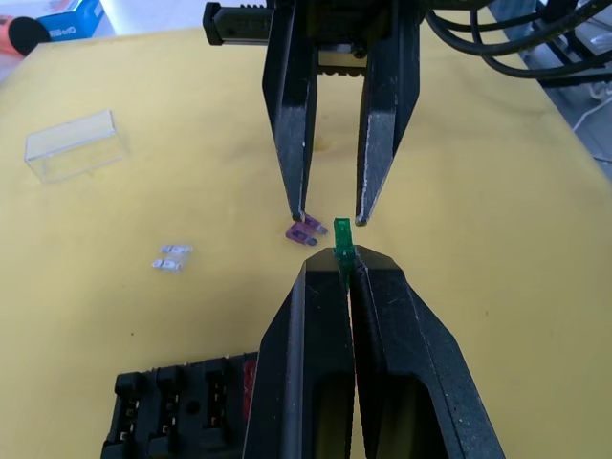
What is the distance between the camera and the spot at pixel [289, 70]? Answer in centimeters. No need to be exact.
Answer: About 11 cm
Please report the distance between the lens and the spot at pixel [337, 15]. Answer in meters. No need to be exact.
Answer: About 0.12 m
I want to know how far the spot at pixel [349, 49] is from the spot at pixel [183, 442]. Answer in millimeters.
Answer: About 152 mm
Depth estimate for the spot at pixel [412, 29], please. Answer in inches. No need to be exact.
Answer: About 5 in
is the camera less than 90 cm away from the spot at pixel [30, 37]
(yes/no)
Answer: Yes
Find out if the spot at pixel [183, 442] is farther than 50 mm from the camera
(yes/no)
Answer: Yes
